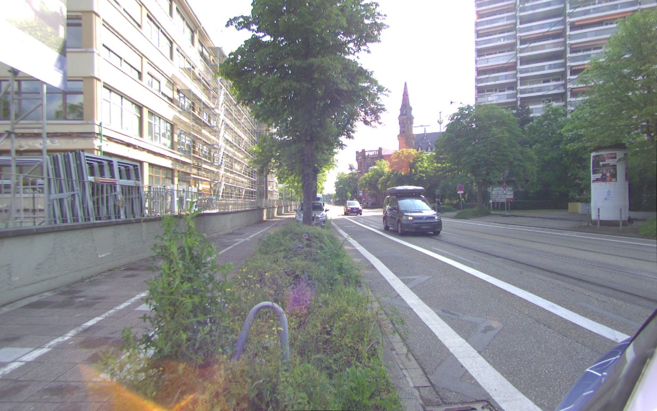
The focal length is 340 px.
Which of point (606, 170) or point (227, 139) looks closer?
point (606, 170)

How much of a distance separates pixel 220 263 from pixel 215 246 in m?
3.37

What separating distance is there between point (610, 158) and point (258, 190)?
62326 mm

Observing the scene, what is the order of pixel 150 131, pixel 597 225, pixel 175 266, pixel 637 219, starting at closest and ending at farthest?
pixel 175 266 < pixel 597 225 < pixel 637 219 < pixel 150 131

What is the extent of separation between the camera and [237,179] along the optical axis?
59662 mm

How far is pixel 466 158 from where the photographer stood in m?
30.6

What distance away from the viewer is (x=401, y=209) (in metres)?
16.5

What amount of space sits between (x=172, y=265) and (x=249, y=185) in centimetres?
6457

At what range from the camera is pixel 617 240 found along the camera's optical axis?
11.7m

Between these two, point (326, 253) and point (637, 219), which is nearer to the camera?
point (326, 253)

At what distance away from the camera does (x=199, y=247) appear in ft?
36.6

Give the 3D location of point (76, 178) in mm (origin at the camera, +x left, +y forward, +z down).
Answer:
(5739, 7874, -512)

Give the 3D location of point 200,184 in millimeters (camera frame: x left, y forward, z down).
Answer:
(13920, 38307, -1889)

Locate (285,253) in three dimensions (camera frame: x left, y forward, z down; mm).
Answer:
(752, 6663, 976)

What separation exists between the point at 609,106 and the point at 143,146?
3018cm

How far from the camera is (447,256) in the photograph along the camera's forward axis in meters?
8.82

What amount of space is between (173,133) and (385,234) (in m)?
25.2

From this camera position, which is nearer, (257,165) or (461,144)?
(257,165)

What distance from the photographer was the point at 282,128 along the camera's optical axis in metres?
11.5

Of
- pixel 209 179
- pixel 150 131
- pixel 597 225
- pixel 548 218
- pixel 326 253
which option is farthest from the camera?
pixel 209 179

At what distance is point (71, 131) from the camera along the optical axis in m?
20.3

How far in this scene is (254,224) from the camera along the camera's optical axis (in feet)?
78.7

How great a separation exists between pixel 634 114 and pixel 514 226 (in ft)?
25.3
